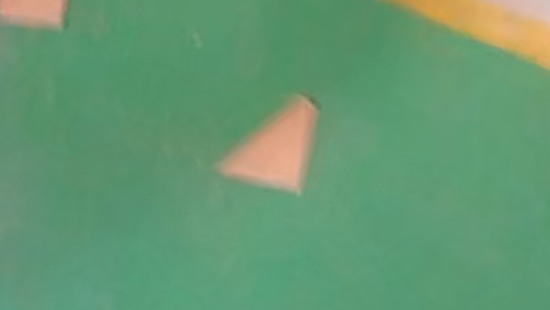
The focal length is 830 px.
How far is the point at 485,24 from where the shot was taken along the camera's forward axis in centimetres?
98.0

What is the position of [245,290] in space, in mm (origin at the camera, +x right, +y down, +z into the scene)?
(-33, 152, 930)

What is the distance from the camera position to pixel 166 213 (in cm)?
93.8

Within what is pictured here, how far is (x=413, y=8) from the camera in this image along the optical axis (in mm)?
989

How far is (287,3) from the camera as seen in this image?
0.986 meters

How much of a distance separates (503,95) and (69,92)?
0.503 meters

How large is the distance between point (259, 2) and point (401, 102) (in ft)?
0.676

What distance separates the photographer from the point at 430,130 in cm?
95.9

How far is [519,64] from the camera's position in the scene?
960mm

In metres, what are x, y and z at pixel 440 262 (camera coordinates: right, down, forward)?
(0.184, 0.119, 0.919)

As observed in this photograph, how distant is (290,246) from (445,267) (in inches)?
6.82

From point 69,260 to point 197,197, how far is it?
0.157 meters

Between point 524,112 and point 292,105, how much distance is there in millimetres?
264

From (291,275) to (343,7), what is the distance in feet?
1.051

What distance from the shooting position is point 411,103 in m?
0.968

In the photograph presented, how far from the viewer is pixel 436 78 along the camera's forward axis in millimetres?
970

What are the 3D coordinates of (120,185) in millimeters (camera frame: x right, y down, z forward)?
(-175, 34, 942)

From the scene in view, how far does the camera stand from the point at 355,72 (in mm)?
974
